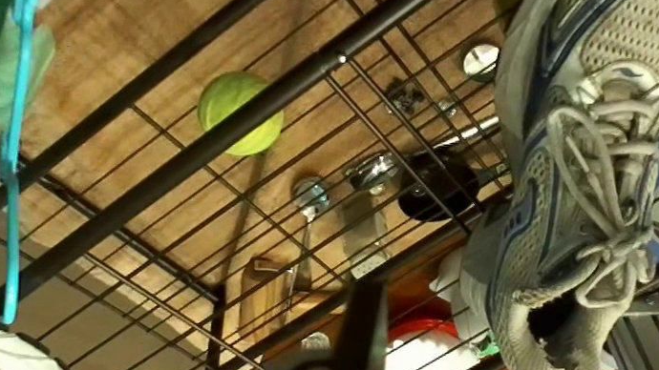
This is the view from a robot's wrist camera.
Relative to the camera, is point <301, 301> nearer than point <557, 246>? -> no
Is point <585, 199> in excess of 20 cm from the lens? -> yes
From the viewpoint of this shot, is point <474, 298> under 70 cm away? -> yes
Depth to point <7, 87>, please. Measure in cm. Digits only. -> 62
